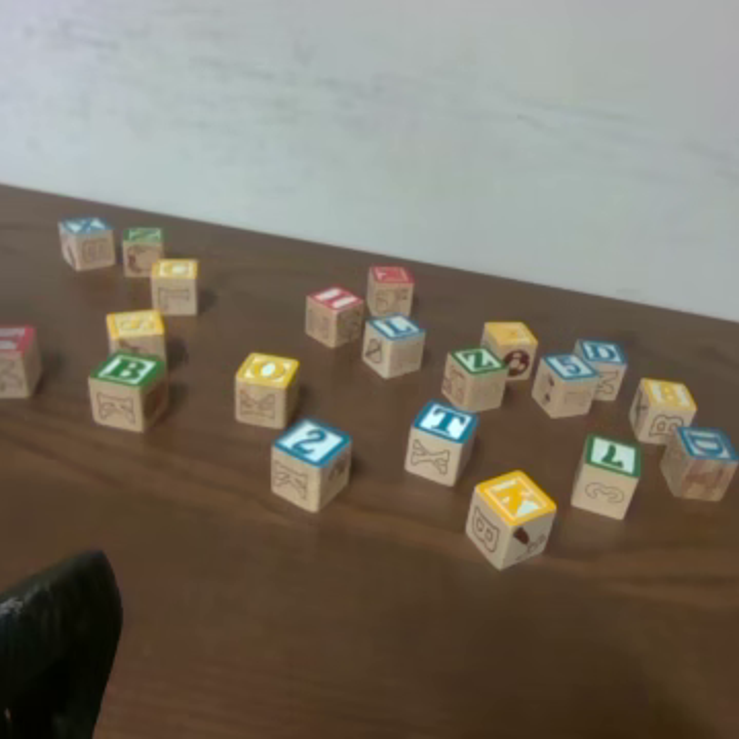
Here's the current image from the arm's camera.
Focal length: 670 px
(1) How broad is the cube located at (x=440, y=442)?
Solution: 33 mm
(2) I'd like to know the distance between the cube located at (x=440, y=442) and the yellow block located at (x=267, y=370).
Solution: 108 mm
